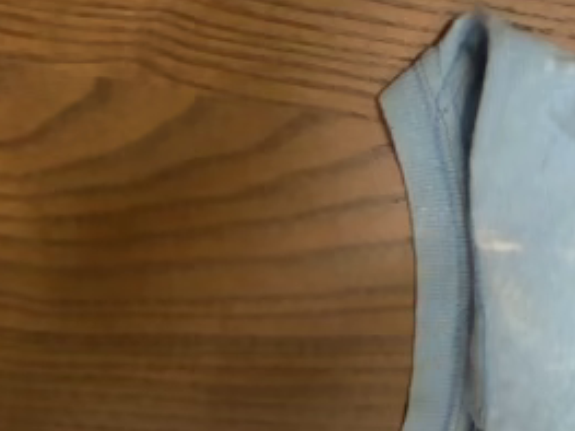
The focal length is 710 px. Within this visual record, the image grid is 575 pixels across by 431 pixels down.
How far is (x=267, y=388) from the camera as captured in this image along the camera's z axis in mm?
223

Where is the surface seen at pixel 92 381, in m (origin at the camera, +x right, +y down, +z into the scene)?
(-0.061, 0.053, 0.227)

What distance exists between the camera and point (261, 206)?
8.63 inches

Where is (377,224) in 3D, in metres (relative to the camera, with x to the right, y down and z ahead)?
(0.028, 0.003, 0.217)

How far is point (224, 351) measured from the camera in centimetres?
22.3

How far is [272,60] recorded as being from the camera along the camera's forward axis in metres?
0.216

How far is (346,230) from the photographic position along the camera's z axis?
21.8 cm

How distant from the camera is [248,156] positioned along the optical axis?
8.59 inches

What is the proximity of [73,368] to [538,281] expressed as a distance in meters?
0.148

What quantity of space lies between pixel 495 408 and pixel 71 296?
13.5 centimetres

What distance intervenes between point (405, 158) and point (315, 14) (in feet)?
0.163

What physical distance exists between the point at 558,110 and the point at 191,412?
14.6 centimetres

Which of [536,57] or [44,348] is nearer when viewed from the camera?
[536,57]

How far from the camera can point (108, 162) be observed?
221 mm

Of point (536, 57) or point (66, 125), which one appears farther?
point (66, 125)

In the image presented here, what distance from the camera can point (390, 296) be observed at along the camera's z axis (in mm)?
219

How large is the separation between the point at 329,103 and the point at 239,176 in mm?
35

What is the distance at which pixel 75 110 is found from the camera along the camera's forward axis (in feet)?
0.724

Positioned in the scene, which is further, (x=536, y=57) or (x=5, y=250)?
(x=5, y=250)

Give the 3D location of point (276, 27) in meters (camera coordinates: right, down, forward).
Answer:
(-0.003, -0.055, 0.215)
